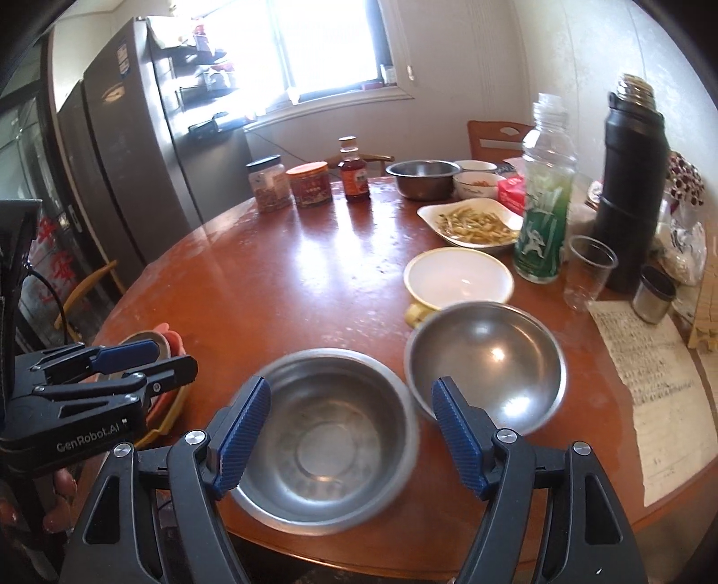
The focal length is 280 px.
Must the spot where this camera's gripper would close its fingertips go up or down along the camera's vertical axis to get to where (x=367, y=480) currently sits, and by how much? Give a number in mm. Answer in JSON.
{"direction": "down", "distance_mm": 92}

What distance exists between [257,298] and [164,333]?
0.144 m

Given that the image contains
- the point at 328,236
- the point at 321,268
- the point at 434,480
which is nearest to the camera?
the point at 434,480

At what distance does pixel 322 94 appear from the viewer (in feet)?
3.757

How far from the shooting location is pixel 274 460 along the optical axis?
0.643 feet

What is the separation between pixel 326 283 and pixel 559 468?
0.347m

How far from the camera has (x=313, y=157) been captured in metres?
1.341

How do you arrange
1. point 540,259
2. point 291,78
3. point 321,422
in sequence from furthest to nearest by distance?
1. point 291,78
2. point 540,259
3. point 321,422

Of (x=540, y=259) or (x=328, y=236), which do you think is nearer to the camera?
(x=540, y=259)

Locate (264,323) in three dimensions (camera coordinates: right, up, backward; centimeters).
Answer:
(-11.4, -2.1, -33.6)

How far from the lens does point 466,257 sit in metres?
0.299

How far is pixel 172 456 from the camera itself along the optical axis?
0.199ft

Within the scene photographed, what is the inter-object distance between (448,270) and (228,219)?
25.89 inches

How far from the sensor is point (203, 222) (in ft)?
3.385

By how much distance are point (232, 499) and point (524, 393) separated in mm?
246

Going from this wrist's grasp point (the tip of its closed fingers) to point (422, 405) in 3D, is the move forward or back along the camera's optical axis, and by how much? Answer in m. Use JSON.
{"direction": "forward", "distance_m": 0.026}

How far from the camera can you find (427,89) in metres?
1.013

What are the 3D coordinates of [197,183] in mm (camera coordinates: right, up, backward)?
(-675, 531, -964)

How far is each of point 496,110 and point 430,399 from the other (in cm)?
149.9

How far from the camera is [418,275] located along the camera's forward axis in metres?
0.296

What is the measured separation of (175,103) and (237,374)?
1192mm

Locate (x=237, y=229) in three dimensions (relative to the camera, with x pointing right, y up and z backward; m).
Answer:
(-0.291, 0.192, -0.624)

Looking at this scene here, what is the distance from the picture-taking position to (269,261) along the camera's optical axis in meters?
0.459

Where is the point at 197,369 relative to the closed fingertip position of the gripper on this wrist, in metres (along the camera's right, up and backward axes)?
(-0.104, -0.004, -0.028)

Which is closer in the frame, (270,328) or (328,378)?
(328,378)

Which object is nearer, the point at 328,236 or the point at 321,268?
the point at 321,268

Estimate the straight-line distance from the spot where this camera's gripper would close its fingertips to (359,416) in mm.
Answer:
98
